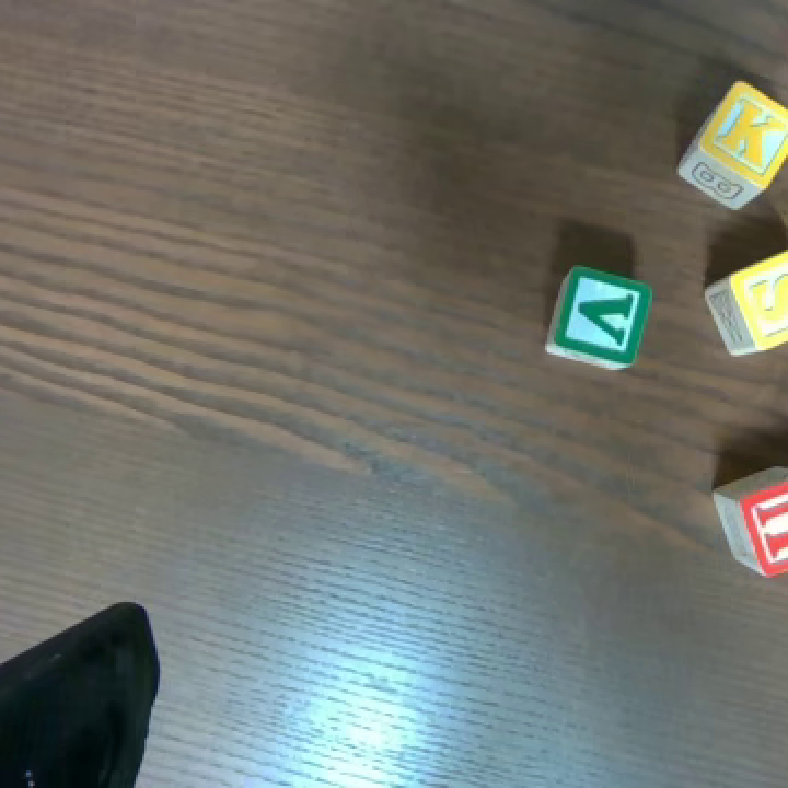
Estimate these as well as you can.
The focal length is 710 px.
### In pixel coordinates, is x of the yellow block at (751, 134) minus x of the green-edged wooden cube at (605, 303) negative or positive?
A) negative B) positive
B) positive

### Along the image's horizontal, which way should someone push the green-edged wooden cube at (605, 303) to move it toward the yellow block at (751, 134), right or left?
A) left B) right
B) right

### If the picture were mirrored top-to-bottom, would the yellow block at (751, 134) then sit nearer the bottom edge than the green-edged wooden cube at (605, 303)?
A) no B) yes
B) yes

